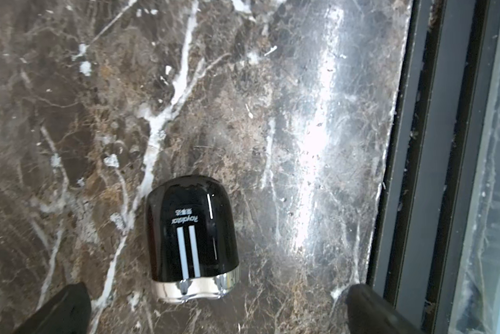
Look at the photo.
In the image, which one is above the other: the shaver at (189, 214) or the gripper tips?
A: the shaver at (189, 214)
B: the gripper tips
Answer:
A: the shaver at (189, 214)
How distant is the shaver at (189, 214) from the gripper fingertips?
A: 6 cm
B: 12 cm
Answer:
A: 6 cm
